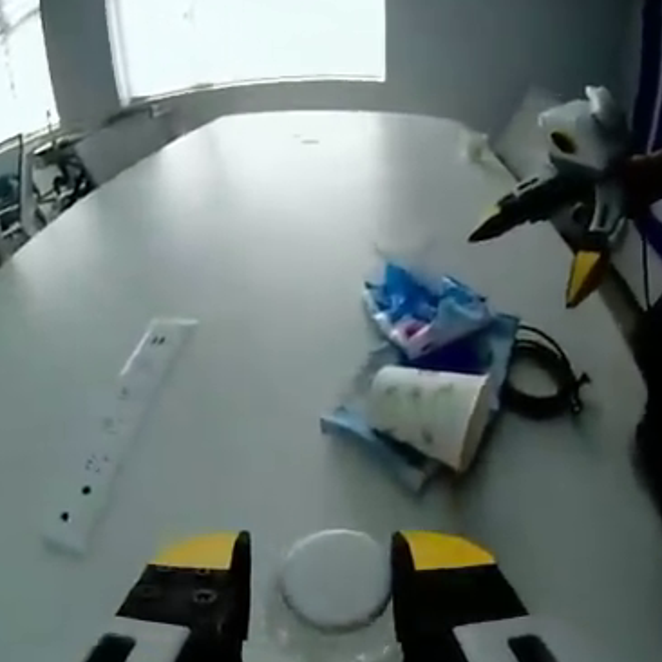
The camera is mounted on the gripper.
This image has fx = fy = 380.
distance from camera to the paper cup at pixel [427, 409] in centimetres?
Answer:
27.0 cm
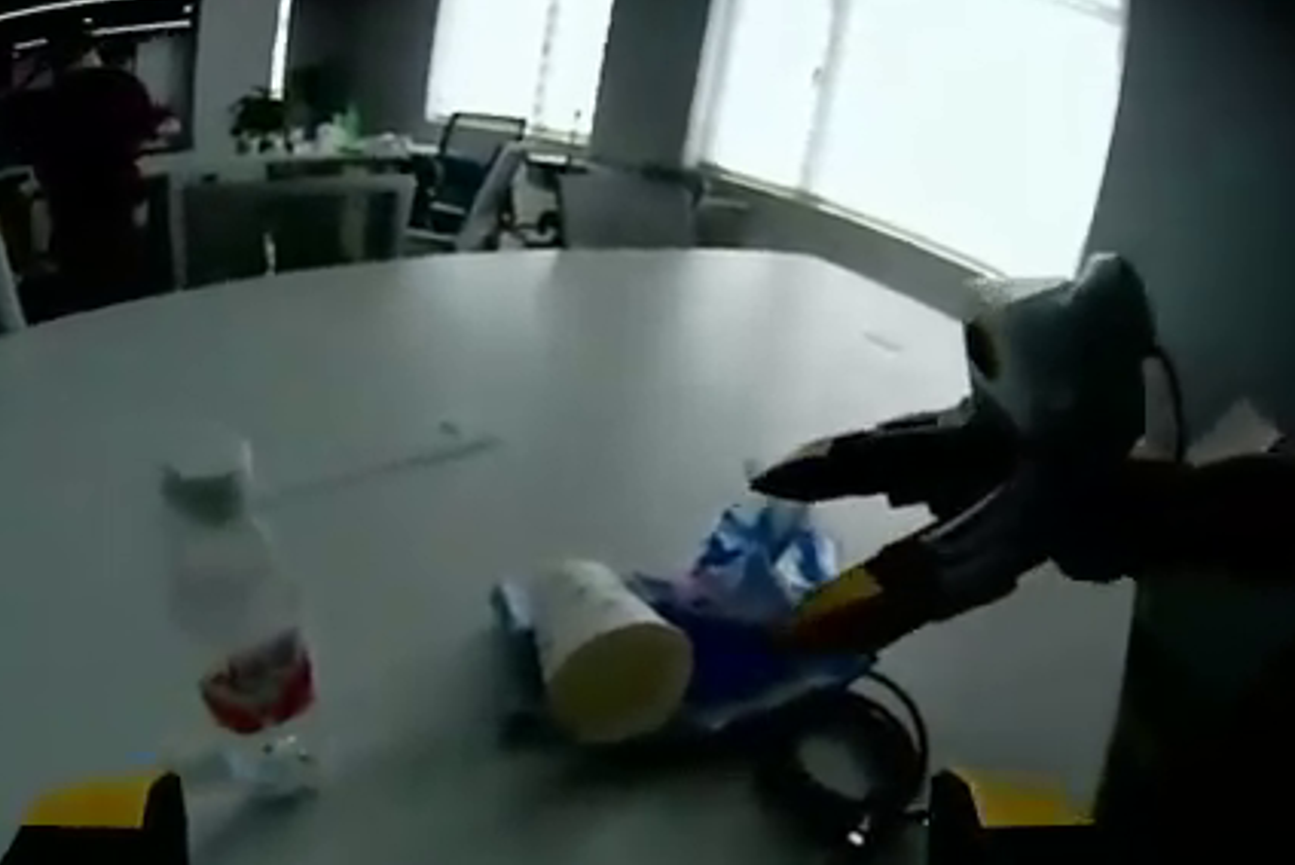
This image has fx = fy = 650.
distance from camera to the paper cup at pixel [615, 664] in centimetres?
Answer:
29.2 cm
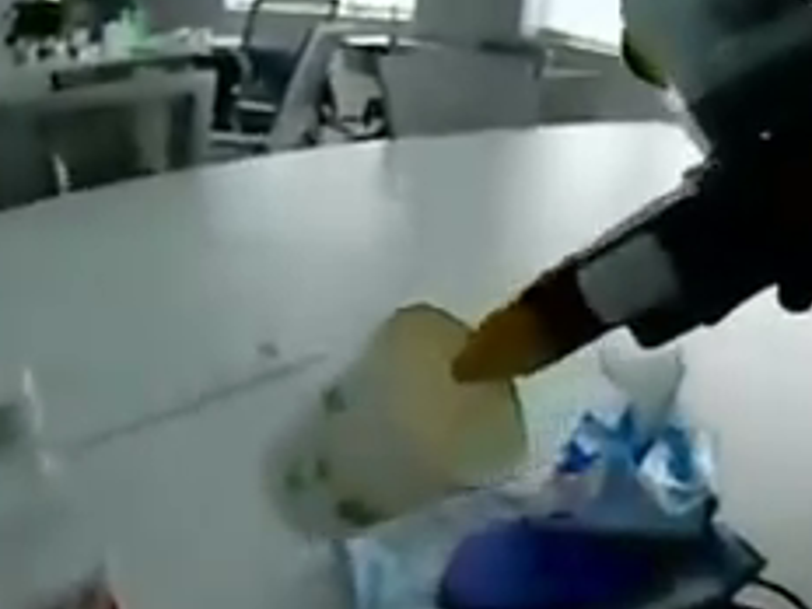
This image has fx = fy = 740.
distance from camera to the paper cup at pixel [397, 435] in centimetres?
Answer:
22.3 cm
